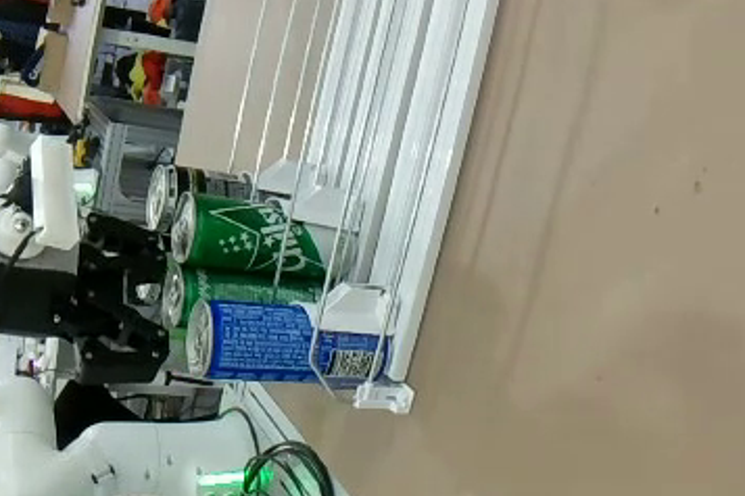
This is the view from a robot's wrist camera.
estimated width of the can located at <224, 234> = 5.3 cm
dist the can located at <224, 234> to the rack located at <357, 128> = 15.5 cm
the can located at <224, 234> end-to-end length = 14.1 cm
